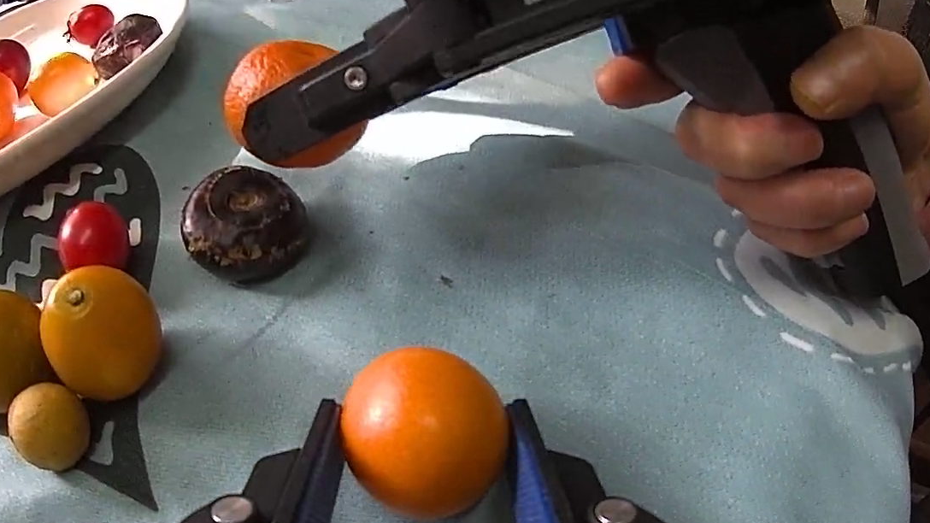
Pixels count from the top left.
> Exchanging the red tomato at 91,235 with the orange at 423,420, does the orange at 423,420 travel toward the image's left or right side?
left
> Judging sizes from this photo as if everything were the same distance away, would you underestimate or overestimate the size of the red tomato at 91,235 relative to the orange at 423,420?
underestimate
> Suppose the image is cut in two down the middle and only the left piece is saved. Is the dark brown fruit at 243,227 in the saved piece?
yes
> Were the two exactly the same model, which would appear tinier in this gripper's view, the dark brown fruit at 243,227 or the orange at 423,420?
the dark brown fruit
> Tapping the dark brown fruit at 243,227 on its left edge sends it which way, toward the centre or away from the centre of the image?
toward the centre
> To approach the orange at 423,420 from the side facing the red tomato at 91,235, do I come in from the right or left, in the camera view?
left
